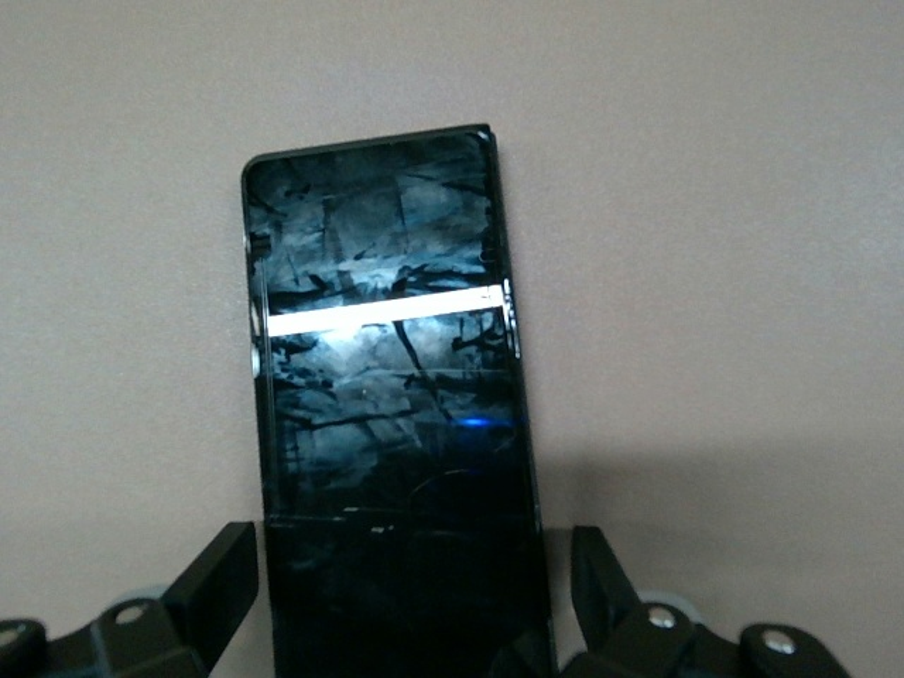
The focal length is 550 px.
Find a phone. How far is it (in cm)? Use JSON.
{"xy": [389, 383], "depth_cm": 14.4}
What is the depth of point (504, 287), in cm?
14.4
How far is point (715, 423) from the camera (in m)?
0.151
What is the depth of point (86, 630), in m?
0.106
